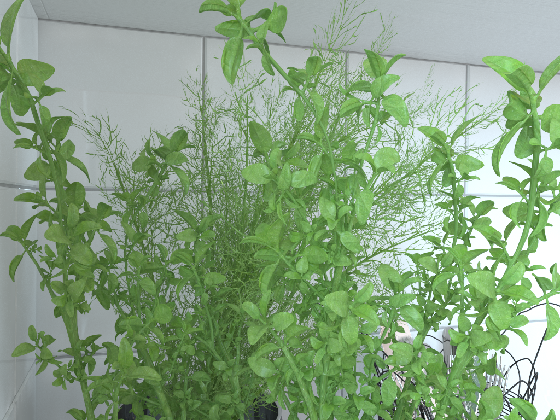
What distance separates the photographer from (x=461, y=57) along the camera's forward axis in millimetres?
654

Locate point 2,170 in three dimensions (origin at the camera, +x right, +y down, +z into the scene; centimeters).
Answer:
(-20, -3, 37)

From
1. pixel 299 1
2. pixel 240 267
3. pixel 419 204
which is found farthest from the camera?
pixel 419 204

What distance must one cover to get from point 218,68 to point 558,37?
404mm

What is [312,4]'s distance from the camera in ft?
1.59

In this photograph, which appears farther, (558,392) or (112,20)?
(558,392)

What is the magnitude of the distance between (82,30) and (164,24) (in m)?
0.09

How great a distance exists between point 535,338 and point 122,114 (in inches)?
26.2

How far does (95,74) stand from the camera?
0.54 m

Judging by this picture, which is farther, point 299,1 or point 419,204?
point 419,204

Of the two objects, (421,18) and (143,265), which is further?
(421,18)

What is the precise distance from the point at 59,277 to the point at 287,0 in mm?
380

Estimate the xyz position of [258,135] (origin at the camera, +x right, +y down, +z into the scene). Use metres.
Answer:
(0.00, -0.03, 0.21)

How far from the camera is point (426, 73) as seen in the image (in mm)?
665

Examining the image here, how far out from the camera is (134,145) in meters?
0.56

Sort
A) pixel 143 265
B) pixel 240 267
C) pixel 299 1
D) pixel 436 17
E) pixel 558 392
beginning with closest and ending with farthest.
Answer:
pixel 143 265
pixel 240 267
pixel 299 1
pixel 436 17
pixel 558 392

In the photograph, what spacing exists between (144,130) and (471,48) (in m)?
0.42

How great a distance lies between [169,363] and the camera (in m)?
0.19

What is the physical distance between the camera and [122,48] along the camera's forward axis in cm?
55

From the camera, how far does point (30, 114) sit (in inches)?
19.1

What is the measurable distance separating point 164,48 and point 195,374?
0.45 m

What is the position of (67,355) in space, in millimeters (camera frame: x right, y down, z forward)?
(-221, 168, 541)

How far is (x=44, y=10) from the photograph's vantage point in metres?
0.51
